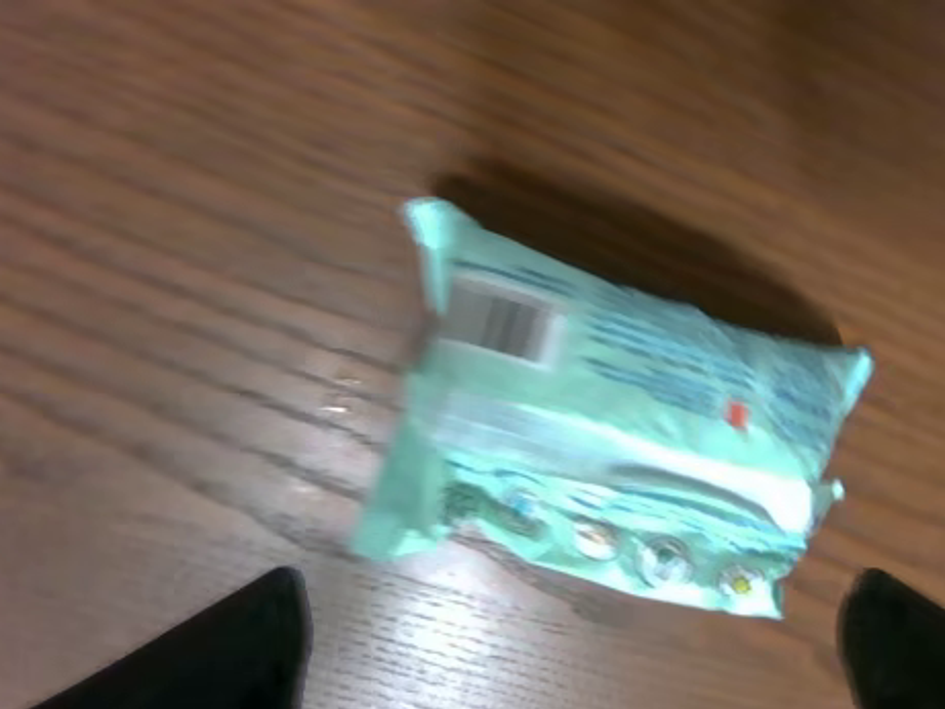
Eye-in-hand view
Input: If the gripper ignored the item closer to the image's top edge, which of the teal snack packet near (620, 427) or the barcode would it pick?
Output: the teal snack packet
Input: If a horizontal line swept up the image from its bottom edge, which would it touch first, the teal snack packet near (620, 427) or the barcode?
Output: the teal snack packet
Input: Does moving the teal snack packet near (620, 427) to the image centre require increasing its x-coordinate?
Output: no
